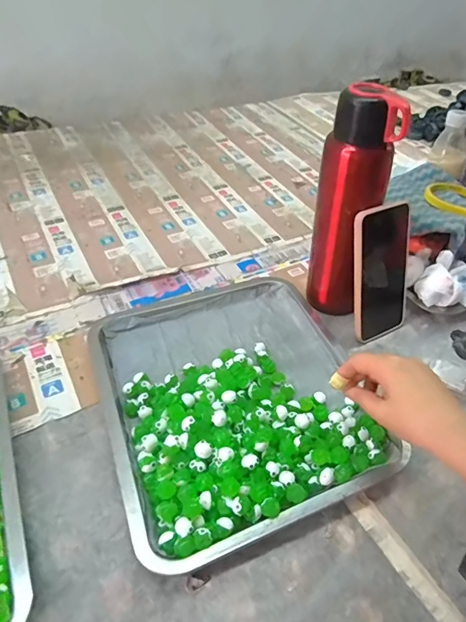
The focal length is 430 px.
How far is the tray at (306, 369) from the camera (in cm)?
46.5
